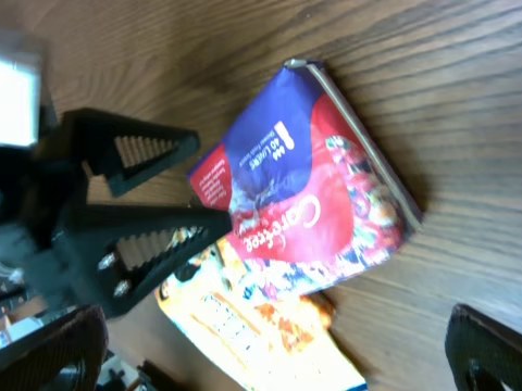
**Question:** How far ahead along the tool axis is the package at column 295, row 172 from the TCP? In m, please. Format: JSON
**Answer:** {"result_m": 0.115}

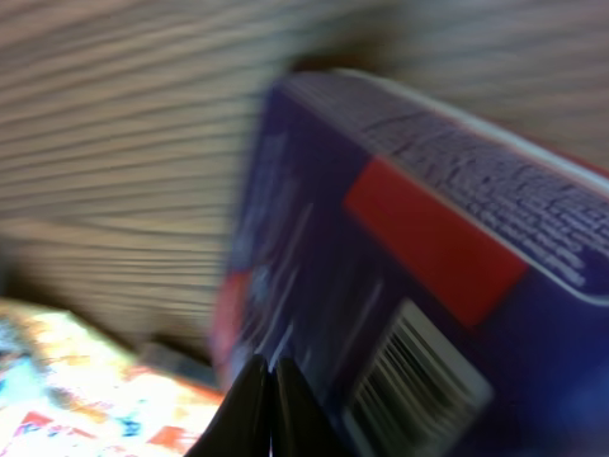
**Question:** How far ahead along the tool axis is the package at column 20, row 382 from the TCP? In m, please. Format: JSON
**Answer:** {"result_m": 0.093}

